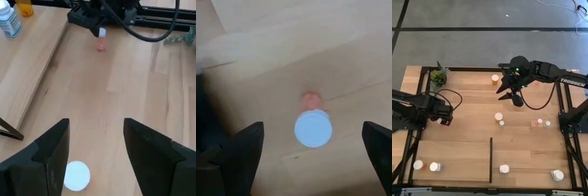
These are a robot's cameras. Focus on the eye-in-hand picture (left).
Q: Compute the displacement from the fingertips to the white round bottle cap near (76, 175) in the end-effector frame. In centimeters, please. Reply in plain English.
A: Approximately 1.6 centimeters to the left, 16.3 centimeters down and 12.4 centimeters forward.
